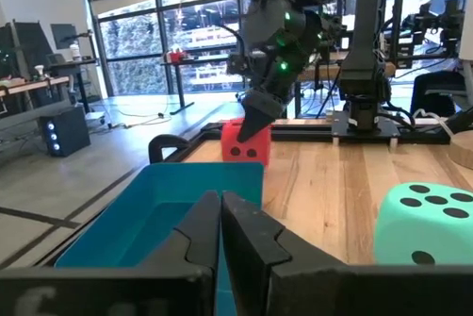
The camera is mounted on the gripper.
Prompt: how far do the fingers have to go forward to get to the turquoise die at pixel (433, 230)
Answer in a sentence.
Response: Only counting the approach direction, the turquoise die at pixel (433, 230) is forward of the fingertip plane by 12.4 centimetres.

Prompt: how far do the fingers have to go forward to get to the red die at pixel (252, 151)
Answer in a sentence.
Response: Only counting the approach direction, the red die at pixel (252, 151) is forward of the fingertip plane by 39.7 centimetres.

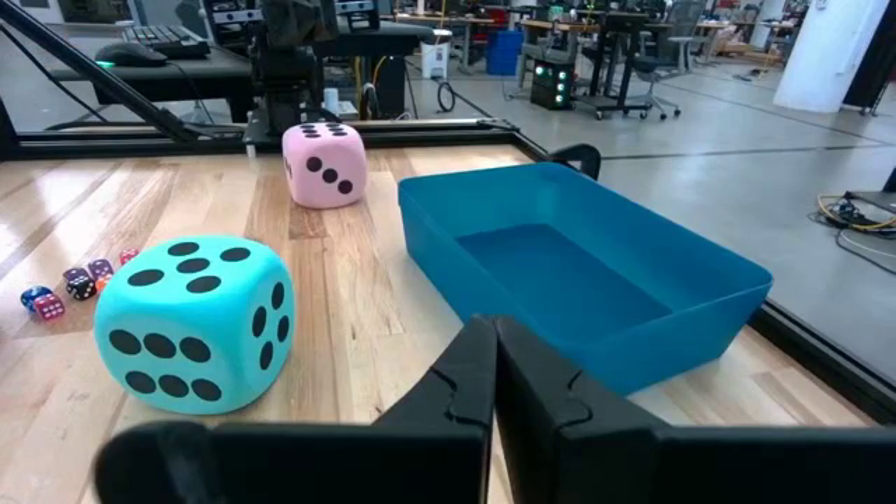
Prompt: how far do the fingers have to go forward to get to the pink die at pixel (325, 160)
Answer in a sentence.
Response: Only counting the approach direction, the pink die at pixel (325, 160) is forward of the fingertip plane by 39.5 centimetres.

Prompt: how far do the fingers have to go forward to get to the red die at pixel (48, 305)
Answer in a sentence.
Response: Only counting the approach direction, the red die at pixel (48, 305) is forward of the fingertip plane by 19.6 centimetres.

